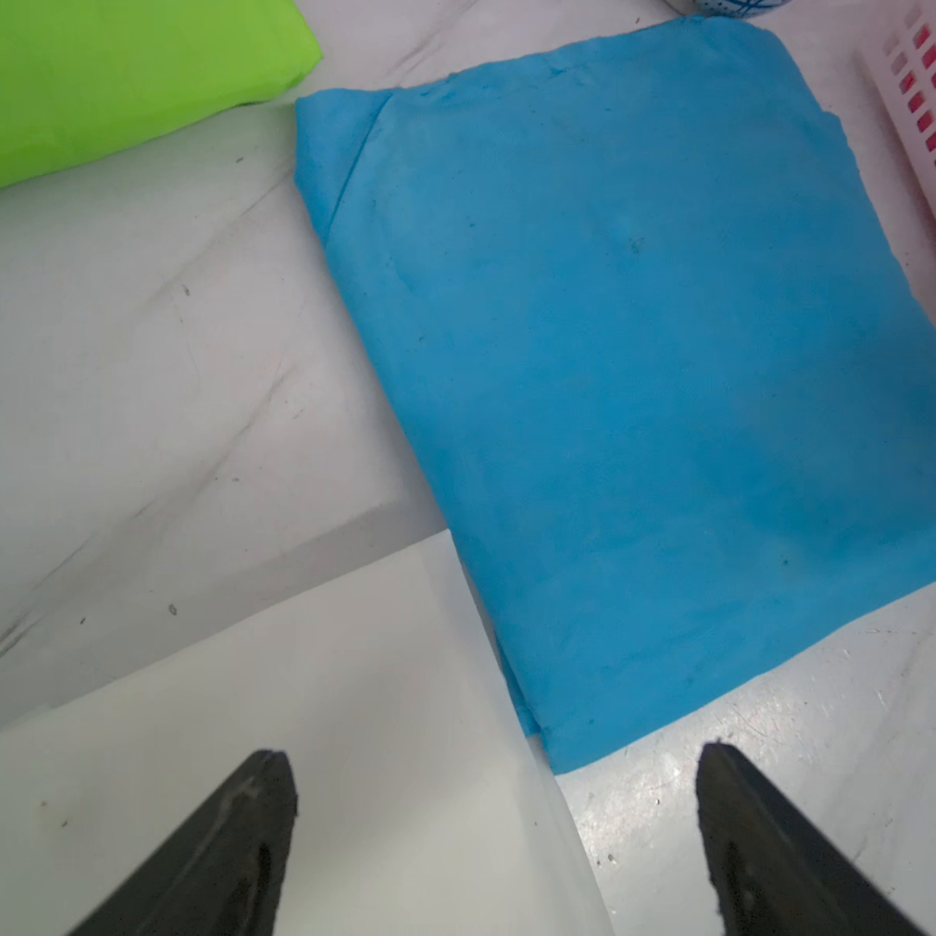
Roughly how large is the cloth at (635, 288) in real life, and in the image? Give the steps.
Actual span ~ 23.8 cm
Edge pixels: (516, 60), (819, 639)
Span in pixels = sqrt((819 - 516)**2 + (639 - 60)**2) = 653 px
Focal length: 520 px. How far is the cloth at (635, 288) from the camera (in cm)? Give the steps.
Distance from the camera = focal length * actual span / span in pixels = 520 * 23.8 / 653 = 19.0 cm
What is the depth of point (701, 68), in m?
0.23
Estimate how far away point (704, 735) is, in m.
0.19
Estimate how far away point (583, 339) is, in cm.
18.9
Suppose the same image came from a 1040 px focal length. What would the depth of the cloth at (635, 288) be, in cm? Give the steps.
Distance from the camera = focal length * actual span / span in pixels = 1040 * 23.8 / 653 = 37.9 cm
